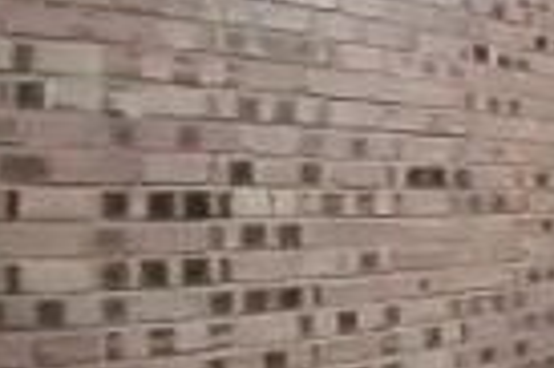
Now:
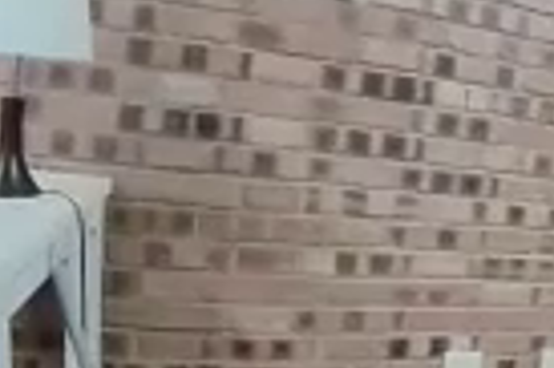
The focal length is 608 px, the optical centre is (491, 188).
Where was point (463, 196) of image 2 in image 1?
[283, 311]
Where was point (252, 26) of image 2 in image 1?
[15, 158]
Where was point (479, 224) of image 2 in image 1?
[307, 338]
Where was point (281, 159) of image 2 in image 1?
[68, 306]
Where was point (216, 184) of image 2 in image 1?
[1, 344]
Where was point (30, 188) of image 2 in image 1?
out of view
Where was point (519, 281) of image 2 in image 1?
out of view
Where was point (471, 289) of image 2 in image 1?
out of view
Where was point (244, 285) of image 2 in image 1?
out of view
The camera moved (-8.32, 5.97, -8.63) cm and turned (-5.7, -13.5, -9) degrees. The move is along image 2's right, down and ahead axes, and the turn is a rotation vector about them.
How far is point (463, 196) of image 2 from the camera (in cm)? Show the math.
Same point in image 1: (283, 311)
Lens distortion: too large to triangulate
Depth: about 127.1 cm
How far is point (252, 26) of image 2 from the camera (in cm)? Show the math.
Same point in image 1: (15, 158)
Lens distortion: too large to triangulate
Depth: about 104.3 cm
